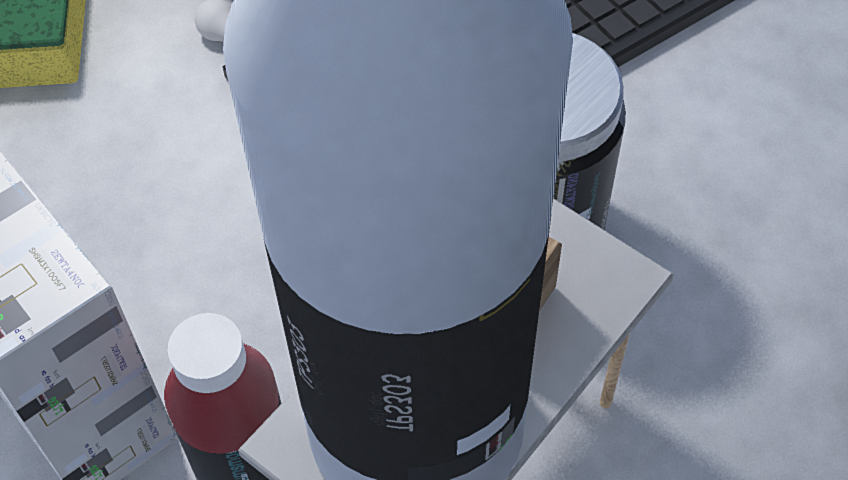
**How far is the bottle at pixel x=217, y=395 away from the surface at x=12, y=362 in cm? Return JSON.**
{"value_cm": 8.2}

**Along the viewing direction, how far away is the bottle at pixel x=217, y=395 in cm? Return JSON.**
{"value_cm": 52.1}

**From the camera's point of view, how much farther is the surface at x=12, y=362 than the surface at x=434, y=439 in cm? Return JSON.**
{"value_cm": 7.3}

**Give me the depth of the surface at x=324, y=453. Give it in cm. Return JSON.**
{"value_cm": 47.3}

